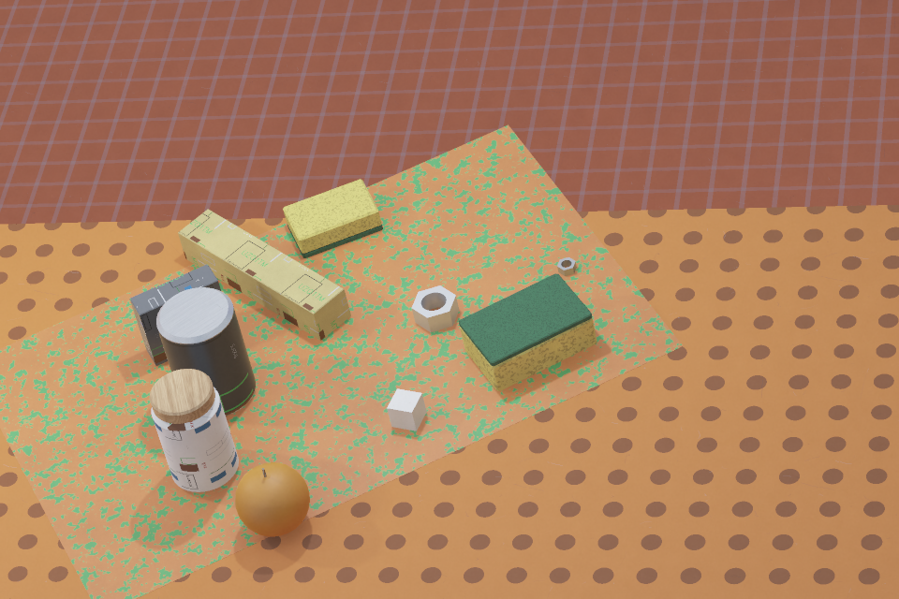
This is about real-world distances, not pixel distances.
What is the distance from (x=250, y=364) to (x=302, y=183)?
141.1 cm

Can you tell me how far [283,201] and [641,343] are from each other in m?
1.468

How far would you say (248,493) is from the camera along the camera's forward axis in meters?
3.005

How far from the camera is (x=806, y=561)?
2.914 metres

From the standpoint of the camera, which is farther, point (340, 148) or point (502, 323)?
point (340, 148)

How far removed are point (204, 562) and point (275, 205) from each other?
154.7cm

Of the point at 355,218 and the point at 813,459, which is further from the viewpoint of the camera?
the point at 355,218

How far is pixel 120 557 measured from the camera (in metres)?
3.055

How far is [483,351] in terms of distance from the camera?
3.108 meters

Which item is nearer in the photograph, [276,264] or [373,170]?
[276,264]

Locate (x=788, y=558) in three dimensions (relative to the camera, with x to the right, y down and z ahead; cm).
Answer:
(29.8, 22.7, 292.0)

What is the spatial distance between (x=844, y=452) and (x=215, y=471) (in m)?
0.578

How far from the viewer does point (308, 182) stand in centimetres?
455.9

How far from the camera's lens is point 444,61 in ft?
15.402

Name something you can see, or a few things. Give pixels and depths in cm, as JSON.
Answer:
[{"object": "nut", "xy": [433, 301], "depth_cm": 321.5}, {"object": "sponge", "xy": [332, 218], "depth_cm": 329.6}]

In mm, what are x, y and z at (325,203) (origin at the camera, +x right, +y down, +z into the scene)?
(-124, -96, 3314)

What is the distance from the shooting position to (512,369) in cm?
311.3

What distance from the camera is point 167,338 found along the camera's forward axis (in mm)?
3097
